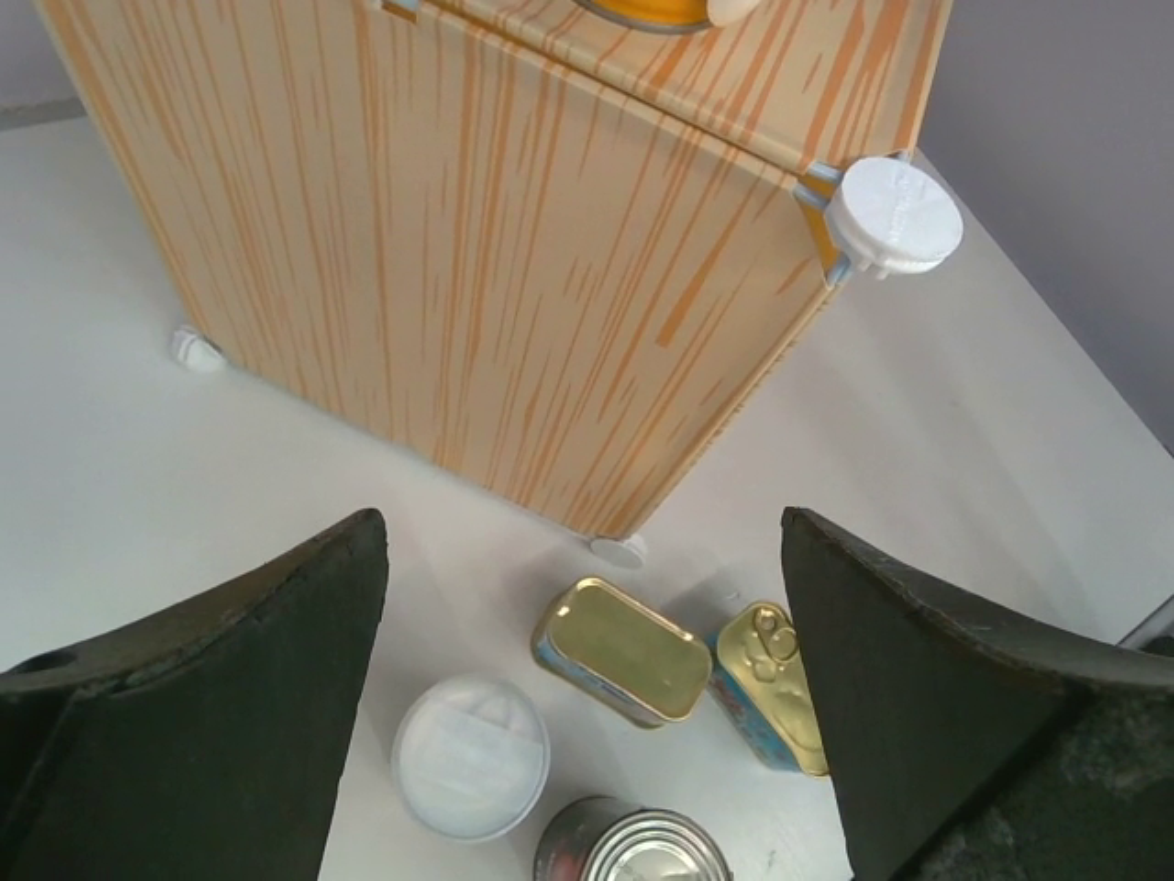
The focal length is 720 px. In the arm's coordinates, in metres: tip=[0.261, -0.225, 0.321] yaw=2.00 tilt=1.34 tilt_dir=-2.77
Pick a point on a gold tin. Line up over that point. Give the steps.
Gold tin: at (600, 641)
Going straight down, the gripper lands at: (487, 669)
Gap right in the image ~ 0.068 m
Gap up in the image ~ 0.026 m
Image right, in the arm's axes = (cos(yaw), sin(yaw)) = (cos(2.00), sin(2.00)) = (-0.416, 0.909)
Image up, in the arm's axes = (-sin(yaw), cos(yaw)) = (-0.909, -0.416)
Move = gap right * image right + gap up * image up = 0.068 * (-0.416, 0.909) + 0.026 * (-0.909, -0.416) = (-0.052, 0.051) m
Target = tip + move = (0.261, -0.225) + (-0.052, 0.051) = (0.209, -0.174) m
Length of the move = sqrt((-0.052)**2 + 0.051**2) = 0.073 m
Already lined up (within 0.02 m)? 0.073 >= 0.02, so no
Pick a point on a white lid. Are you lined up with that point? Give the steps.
White lid: at (470, 753)
Going straight down, the gripper lands at: (487, 669)
Gap right in the image ~ -0.006 m
Gap up in the image ~ -0.036 m
Image right, in the arm's axes = (cos(yaw), sin(yaw)) = (cos(2.00), sin(2.00)) = (-0.416, 0.909)
Image up, in the arm's axes = (-sin(yaw), cos(yaw)) = (-0.909, -0.416)
Move = gap right * image right + gap up * image up = -0.006 * (-0.416, 0.909) + (-0.036) * (-0.909, -0.416) = (0.035, 0.010) m
Target = tip + move = (0.261, -0.225) + (0.035, 0.010) = (0.296, -0.215) m
Length of the move = sqrt(0.035**2 + 0.010**2) = 0.036 m
Lined up (within 0.02 m)? 0.036 >= 0.02, so no
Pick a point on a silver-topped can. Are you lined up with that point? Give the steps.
Silver-topped can: at (600, 839)
Going straight down, the gripper lands at: (487, 669)
Gap right in the image ~ 0.054 m
Gap up in the image ~ -0.070 m
Image right, in the arm's axes = (cos(yaw), sin(yaw)) = (cos(2.00), sin(2.00)) = (-0.416, 0.909)
Image up, in the arm's axes = (-sin(yaw), cos(yaw)) = (-0.909, -0.416)
Move = gap right * image right + gap up * image up = 0.054 * (-0.416, 0.909) + (-0.070) * (-0.909, -0.416) = (0.041, 0.078) m
Target = tip + move = (0.261, -0.225) + (0.041, 0.078) = (0.302, -0.147) m
Length of the move = sqrt(0.041**2 + 0.078**2) = 0.088 m
Lined up (within 0.02 m)? 0.088 >= 0.02, so no
